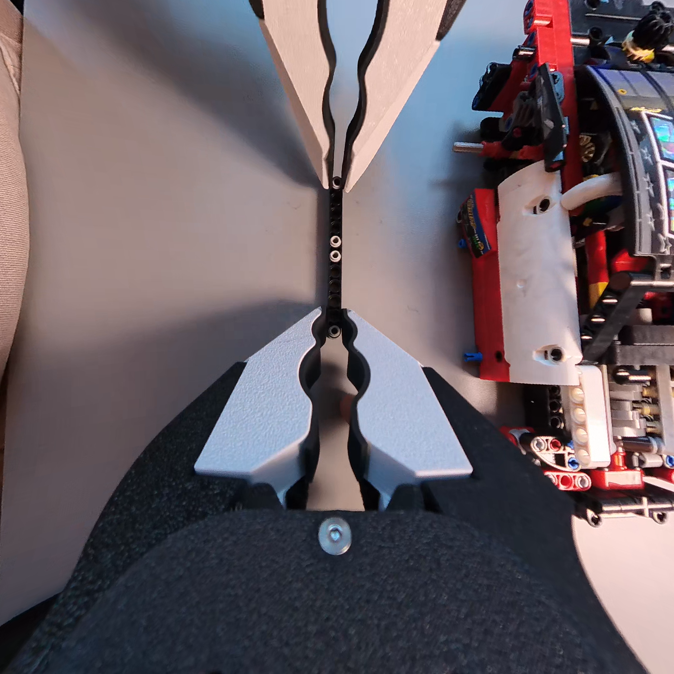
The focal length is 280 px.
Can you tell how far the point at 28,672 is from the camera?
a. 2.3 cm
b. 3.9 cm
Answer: b.
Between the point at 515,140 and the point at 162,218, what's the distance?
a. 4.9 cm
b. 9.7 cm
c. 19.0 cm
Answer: c.
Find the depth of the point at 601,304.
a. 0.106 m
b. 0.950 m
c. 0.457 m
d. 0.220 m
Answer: a.
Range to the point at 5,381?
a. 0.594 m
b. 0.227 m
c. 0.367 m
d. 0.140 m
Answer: d.
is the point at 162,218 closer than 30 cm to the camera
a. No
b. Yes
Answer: b.
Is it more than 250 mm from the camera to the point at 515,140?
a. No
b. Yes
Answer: a.
